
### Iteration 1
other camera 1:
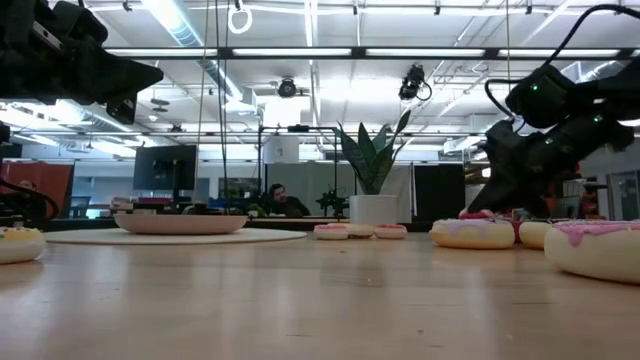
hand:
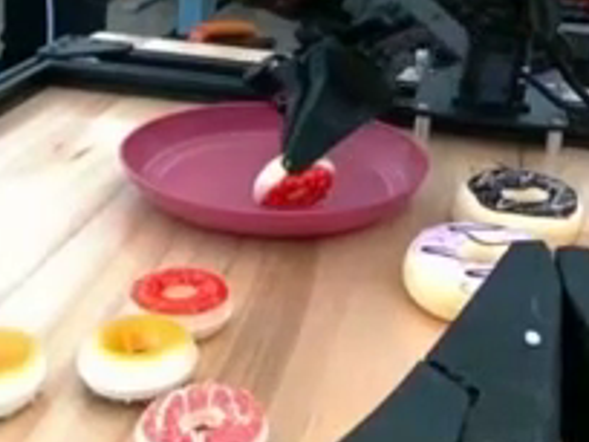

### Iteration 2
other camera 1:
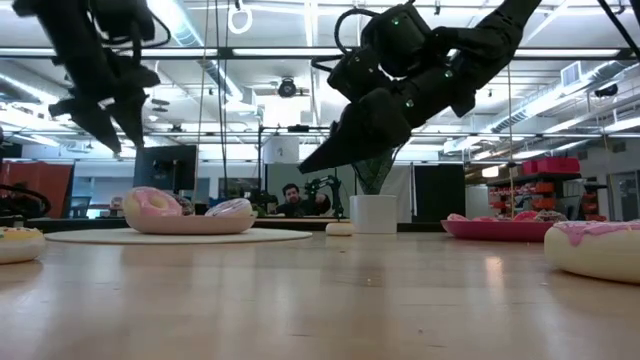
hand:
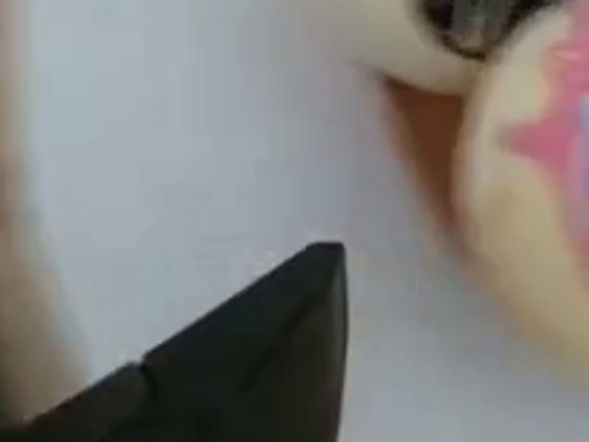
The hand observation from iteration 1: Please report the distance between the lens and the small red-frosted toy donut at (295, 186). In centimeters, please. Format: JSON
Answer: {"result_cm": 57.5}
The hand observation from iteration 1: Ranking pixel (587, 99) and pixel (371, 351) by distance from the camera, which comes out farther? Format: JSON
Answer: {"result": "pixel (587, 99)"}
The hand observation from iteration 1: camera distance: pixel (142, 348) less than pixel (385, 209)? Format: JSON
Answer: {"result": true}
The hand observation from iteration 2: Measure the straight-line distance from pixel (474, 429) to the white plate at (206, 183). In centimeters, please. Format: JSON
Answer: {"result_cm": 9.1}
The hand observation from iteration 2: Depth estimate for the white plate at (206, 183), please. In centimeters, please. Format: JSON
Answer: {"result_cm": 24.4}
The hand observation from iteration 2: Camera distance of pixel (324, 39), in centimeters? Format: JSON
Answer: {"result_cm": 24.5}
